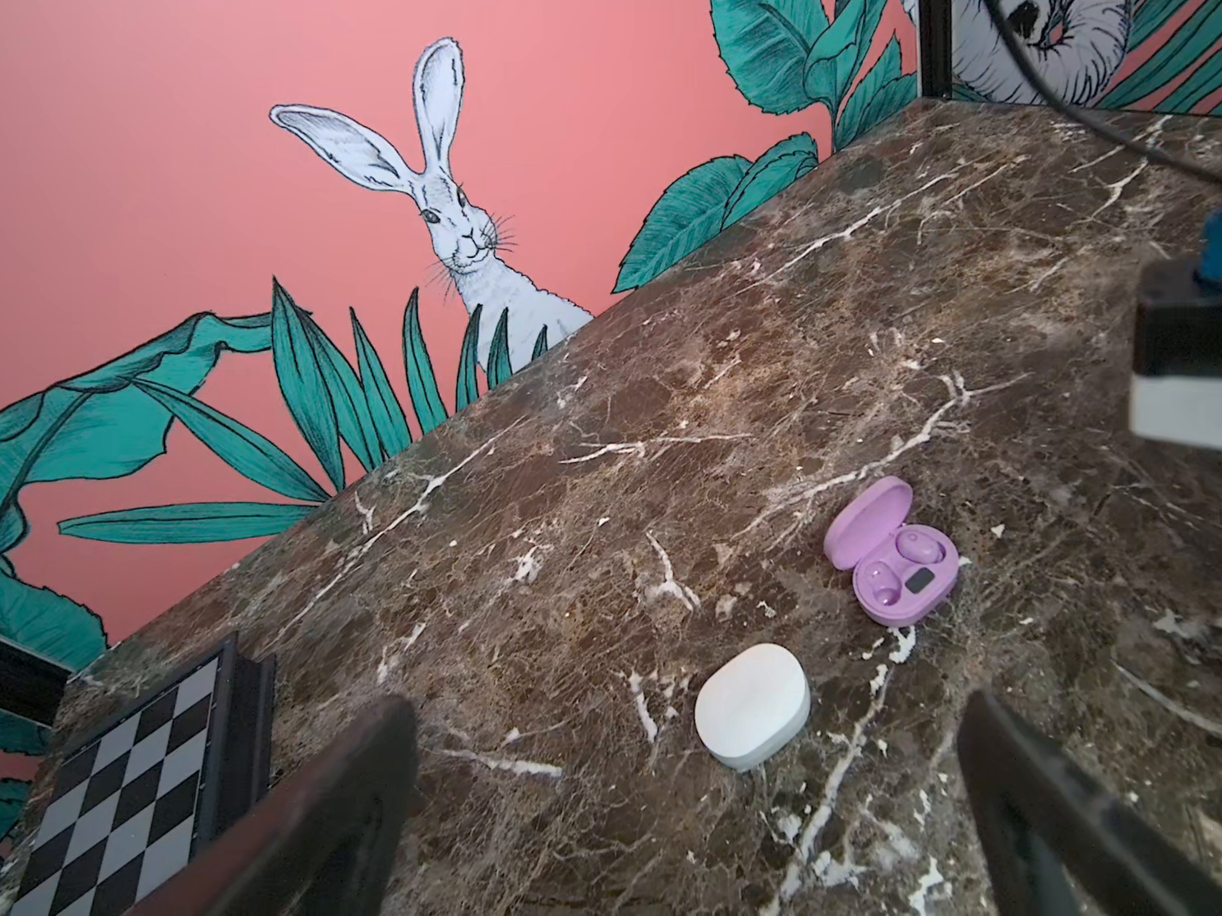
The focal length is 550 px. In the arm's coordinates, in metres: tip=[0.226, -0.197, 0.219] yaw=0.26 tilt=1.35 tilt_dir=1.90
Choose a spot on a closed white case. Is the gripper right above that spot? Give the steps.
Closed white case: at (752, 707)
Going straight down, the gripper lands: below the picture
Gap right in the picture ~ -0.022 m
Gap up in the picture ~ 0.079 m
Picture right, in the arm's axes = (cos(yaw), sin(yaw)) = (cos(0.26), sin(0.26)) = (0.966, 0.257)
Picture up, in the arm's axes = (-sin(yaw), cos(yaw)) = (-0.257, 0.966)
Move = gap right * picture right + gap up * picture up = -0.022 * (0.966, 0.257) + 0.079 * (-0.257, 0.966) = (-0.042, 0.071) m
New position = tip + move = (0.226, -0.197) + (-0.042, 0.071) = (0.184, -0.126) m
Distance to move = sqrt((-0.042)**2 + 0.071**2) = 0.082 m
Lined up (within 0.02 m)? 0.082 >= 0.02, so no
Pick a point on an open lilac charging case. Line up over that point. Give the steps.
Open lilac charging case: at (892, 557)
Going straight down, the gripper lands: below the picture
Gap right in the picture ~ 0.064 m
Gap up in the picture ~ 0.144 m
Picture right, in the arm's axes = (cos(yaw), sin(yaw)) = (cos(0.26), sin(0.26)) = (0.966, 0.257)
Picture up, in the arm's axes = (-sin(yaw), cos(yaw)) = (-0.257, 0.966)
Move = gap right * picture right + gap up * picture up = 0.064 * (0.966, 0.257) + 0.144 * (-0.257, 0.966) = (0.025, 0.156) m
New position = tip + move = (0.226, -0.197) + (0.025, 0.156) = (0.251, -0.041) m
Distance to move = sqrt(0.025**2 + 0.156**2) = 0.158 m
Lined up before moving (within 0.02 m)? 0.158 >= 0.02, so no
